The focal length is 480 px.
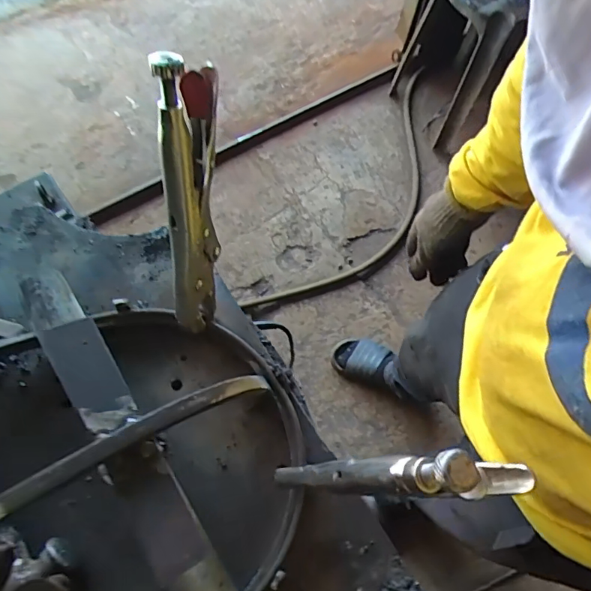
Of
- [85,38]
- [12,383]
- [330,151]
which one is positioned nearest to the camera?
[12,383]

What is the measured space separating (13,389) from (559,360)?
356 mm

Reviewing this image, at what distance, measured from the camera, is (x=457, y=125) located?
1.425m

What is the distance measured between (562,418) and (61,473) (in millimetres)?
245

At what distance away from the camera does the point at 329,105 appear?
5.001ft

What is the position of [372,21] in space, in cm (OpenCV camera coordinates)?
(28.3, -101.1, 177.0)

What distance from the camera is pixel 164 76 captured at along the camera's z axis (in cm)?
21.7

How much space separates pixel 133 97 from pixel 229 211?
1.633ft

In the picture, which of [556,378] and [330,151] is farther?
[330,151]

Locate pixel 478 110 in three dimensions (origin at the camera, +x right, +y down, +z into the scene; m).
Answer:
(0.539, -0.546, 1.417)

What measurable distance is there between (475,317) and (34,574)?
1.263ft

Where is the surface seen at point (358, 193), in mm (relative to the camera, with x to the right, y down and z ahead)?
(183, -297, 1404)

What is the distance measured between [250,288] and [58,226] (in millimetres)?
879

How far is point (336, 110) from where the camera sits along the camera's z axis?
1.516 metres

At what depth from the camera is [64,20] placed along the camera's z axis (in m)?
1.702

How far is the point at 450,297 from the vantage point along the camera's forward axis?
57.7 cm

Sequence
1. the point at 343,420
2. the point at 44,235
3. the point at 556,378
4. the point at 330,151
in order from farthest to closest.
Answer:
the point at 330,151 → the point at 343,420 → the point at 44,235 → the point at 556,378

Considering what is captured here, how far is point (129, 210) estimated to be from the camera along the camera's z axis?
1.316 metres

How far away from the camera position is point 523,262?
1.016 ft

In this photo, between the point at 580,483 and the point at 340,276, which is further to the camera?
the point at 340,276

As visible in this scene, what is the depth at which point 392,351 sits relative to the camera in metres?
1.176

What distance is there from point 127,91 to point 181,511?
59.92 inches
